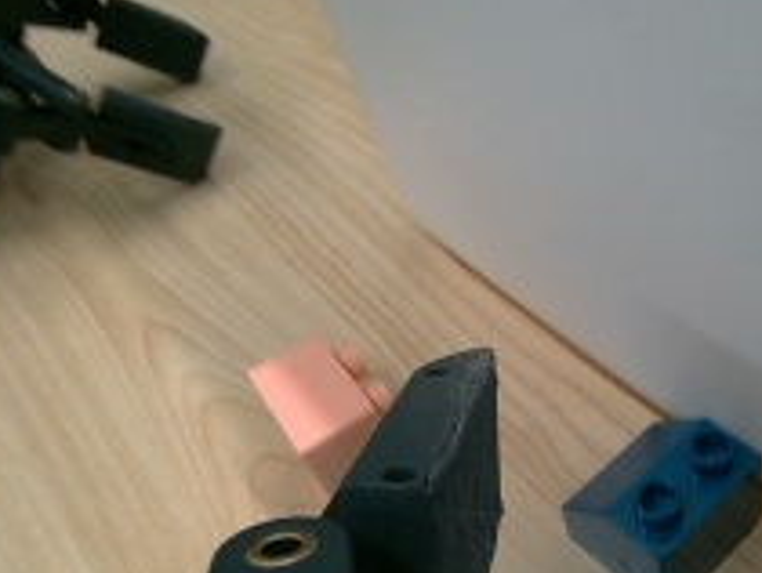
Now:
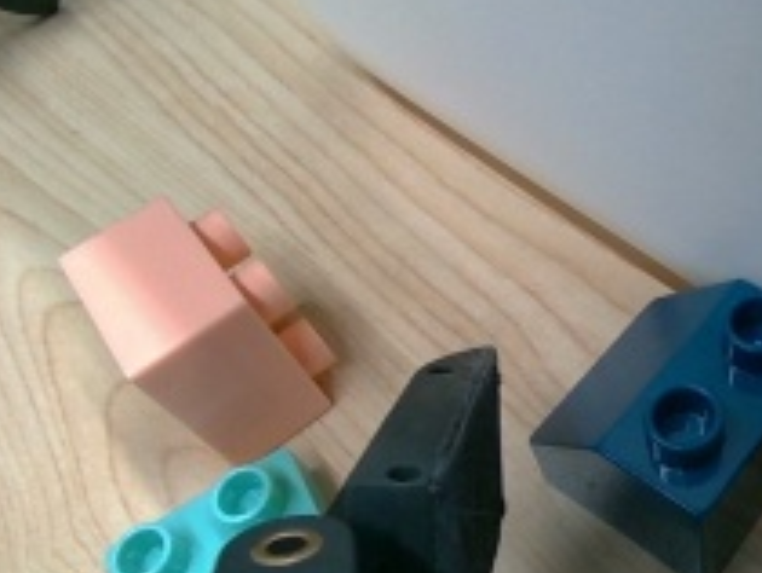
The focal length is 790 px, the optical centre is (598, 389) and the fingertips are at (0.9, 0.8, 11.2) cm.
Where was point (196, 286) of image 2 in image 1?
[340, 395]
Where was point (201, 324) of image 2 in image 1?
[344, 421]
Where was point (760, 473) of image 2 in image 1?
[710, 538]
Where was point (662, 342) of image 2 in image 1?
[650, 453]
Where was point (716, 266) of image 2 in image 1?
[681, 402]
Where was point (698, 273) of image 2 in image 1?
[675, 409]
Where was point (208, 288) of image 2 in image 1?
[349, 397]
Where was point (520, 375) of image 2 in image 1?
[545, 467]
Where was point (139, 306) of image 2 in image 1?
[303, 406]
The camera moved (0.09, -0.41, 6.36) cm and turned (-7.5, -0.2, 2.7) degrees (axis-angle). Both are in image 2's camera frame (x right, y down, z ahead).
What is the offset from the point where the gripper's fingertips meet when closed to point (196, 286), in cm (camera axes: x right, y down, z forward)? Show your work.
In image 1: (340, 395)
Lens distortion: small
Corrected for the turn = (340, 395) rotated by (7.5, 0.2, -2.7) degrees = (339, 303)
Shift in x = 339 - 196 = 143 px
Pixels from centre = 339 - 598 = -259 px
Depth = (focal length * move right - pixels from centre * move ahead) / shift = (790 * 0.09 - (-259) * 6.36) / 143 = (71.1 - (-1647.24)) / 143 = 1718.34 / 143 = 12.0 cm
Right of the camera = (x - centre x) * depth / focal length = (196 - 598) * 12.0 / 790 = -6.1 cm
Down from the camera = (y - centre y) * depth / focal length = (286 - 389) * 12.0 / 790 = -1.6 cm
Offset = (right, down, depth) - fingertips = (-6.1, -1.6, 12.0) - (0.9, 0.8, 11.2) = (-7.0, -2.4, 0.8) cm
Is that point where the fingertips would close? no
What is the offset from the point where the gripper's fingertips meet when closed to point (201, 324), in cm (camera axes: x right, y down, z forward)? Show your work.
In image 1: (344, 421)
Lens distortion: small
Corrected for the turn = (344, 421) rotated by (7.5, 0.2, -2.7) degrees = (346, 329)
Shift in x = 346 - 201 = 145 px
Pixels from centre = 346 - 598 = -252 px
Depth = (focal length * move right - pixels from centre * move ahead) / shift = (790 * 0.09 - (-252) * 6.36) / 145 = (71.1 - (-1602.72)) / 145 = 1673.82 / 145 = 11.5 cm
Right of the camera = (x - centre x) * depth / focal length = (201 - 598) * 11.5 / 790 = -5.8 cm
Down from the camera = (y - centre y) * depth / focal length = (324 - 389) * 11.5 / 790 = -0.9 cm
Offset = (right, down, depth) - fingertips = (-5.8, -0.9, 11.5) - (0.9, 0.8, 11.2) = (-6.7, -1.7, 0.3) cm
Is that point where the fingertips would close? no
